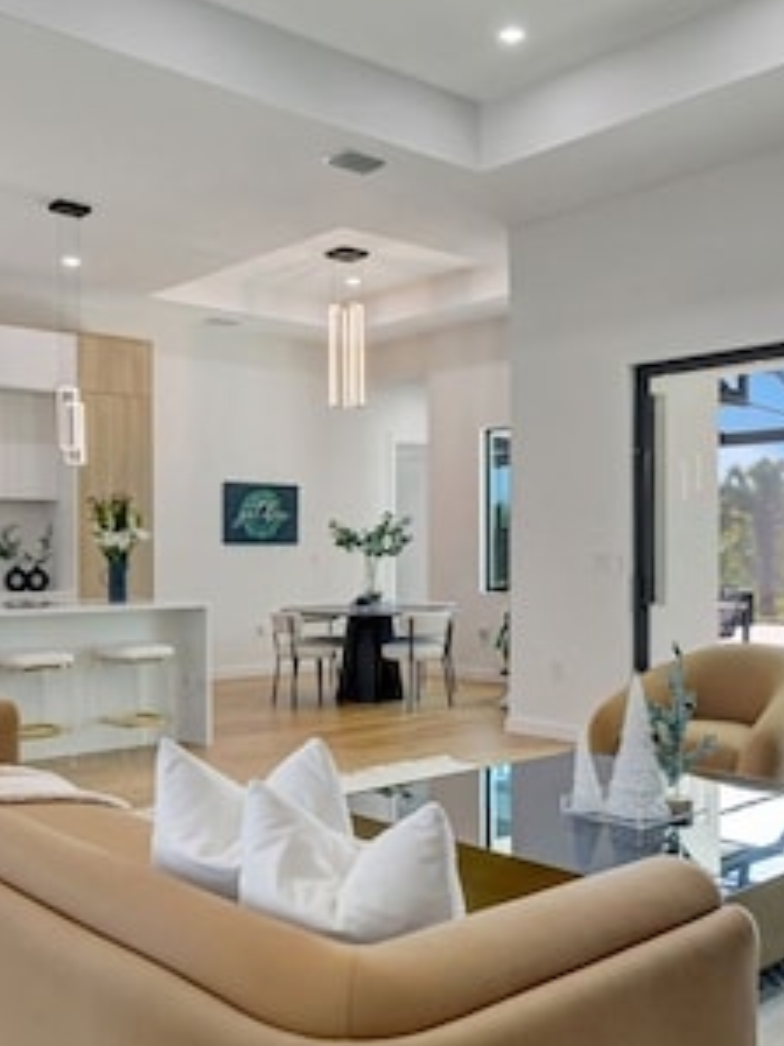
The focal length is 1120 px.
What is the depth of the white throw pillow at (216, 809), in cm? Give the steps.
Edges: (151, 817), (350, 817)
True span ≈ 34.3 cm
Span in the image = 350 - 151 = 199 px
Depth = focal length × true span / span in the image = 1120 × 34.3 / 199 = 193.0 cm
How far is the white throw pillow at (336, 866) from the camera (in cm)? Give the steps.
Edges: (240, 856), (460, 879)
True span ≈ 32.5 cm
Span in the image = √((460 - 240)² + (879 - 856)²) = 221 px
Depth = focal length × true span / span in the image = 1120 × 32.5 / 221 = 164.7 cm
